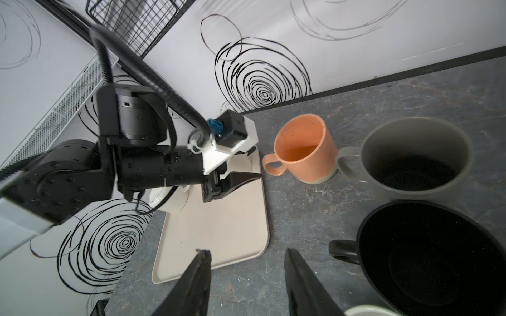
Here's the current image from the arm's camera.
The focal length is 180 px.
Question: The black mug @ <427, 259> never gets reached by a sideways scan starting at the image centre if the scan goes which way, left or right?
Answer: left

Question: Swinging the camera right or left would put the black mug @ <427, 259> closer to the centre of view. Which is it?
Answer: right

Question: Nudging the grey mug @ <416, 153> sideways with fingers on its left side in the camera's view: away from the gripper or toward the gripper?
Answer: away from the gripper

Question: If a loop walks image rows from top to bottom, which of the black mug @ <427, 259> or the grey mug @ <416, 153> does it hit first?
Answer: the grey mug

